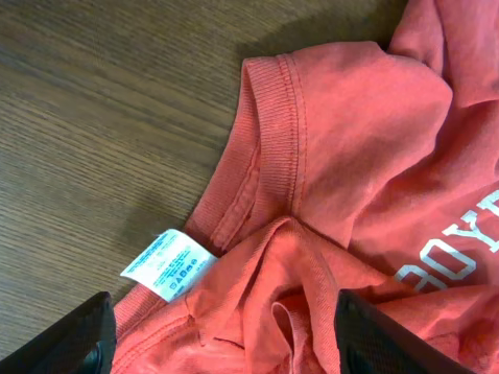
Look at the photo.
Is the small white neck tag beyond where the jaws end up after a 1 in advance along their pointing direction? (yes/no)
yes
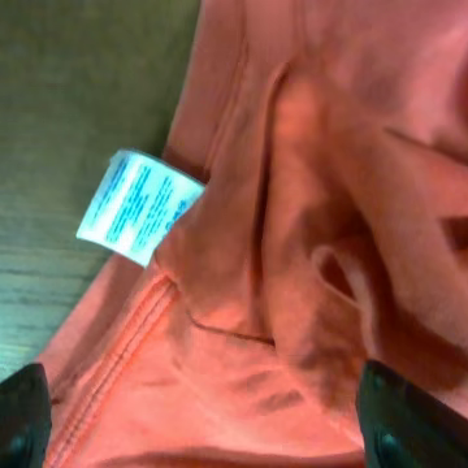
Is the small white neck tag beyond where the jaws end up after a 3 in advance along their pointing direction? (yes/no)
no
